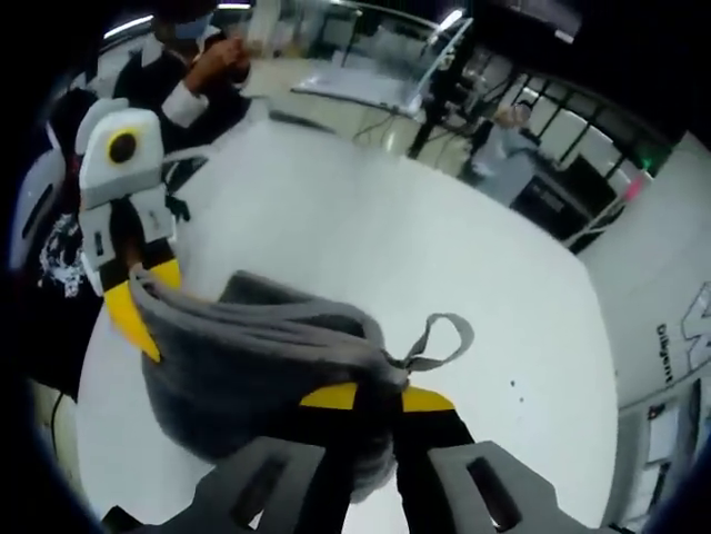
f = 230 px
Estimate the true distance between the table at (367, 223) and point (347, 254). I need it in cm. Roughly 7.2 centimeters.
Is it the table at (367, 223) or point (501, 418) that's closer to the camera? Point (501, 418).
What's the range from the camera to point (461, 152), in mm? Roughly 2479 millimeters.
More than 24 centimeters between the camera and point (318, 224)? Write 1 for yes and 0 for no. 1
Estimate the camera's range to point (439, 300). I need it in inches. Roughly 12.5 inches.
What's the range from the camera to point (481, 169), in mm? Roughly 2103 millimeters.
